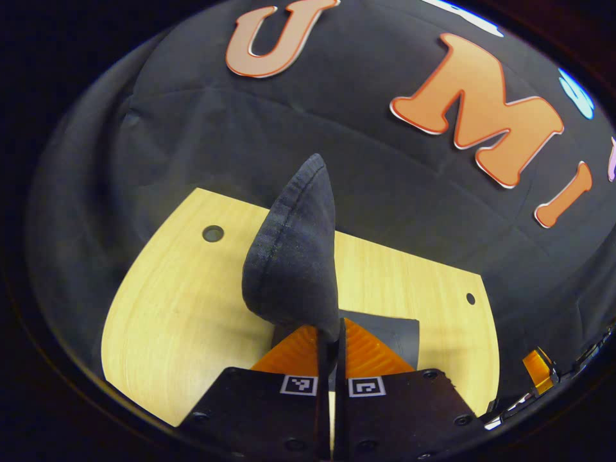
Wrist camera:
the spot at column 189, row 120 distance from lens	0.491 meters
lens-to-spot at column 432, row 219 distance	0.495 meters
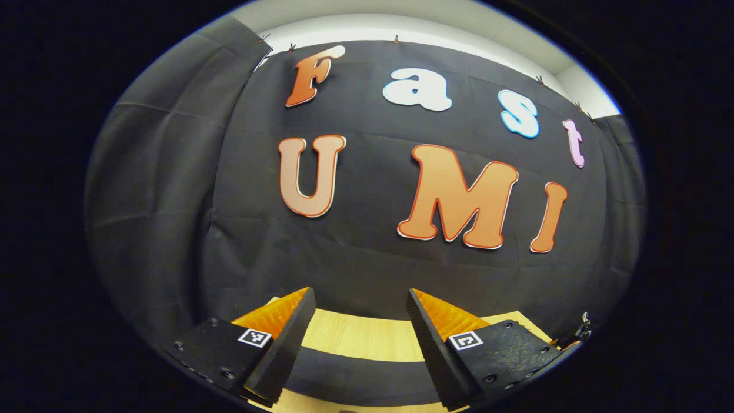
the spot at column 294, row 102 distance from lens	0.676 meters
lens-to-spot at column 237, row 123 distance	0.635 meters
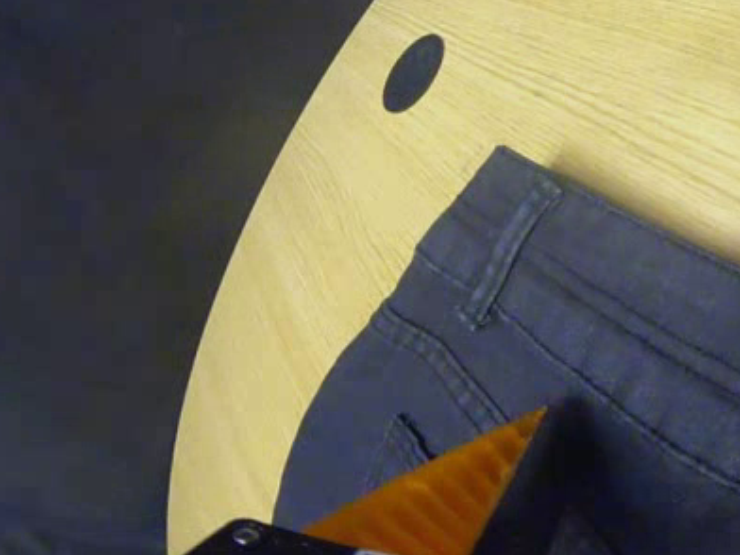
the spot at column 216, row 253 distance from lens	0.541 meters
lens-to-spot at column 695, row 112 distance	0.175 meters
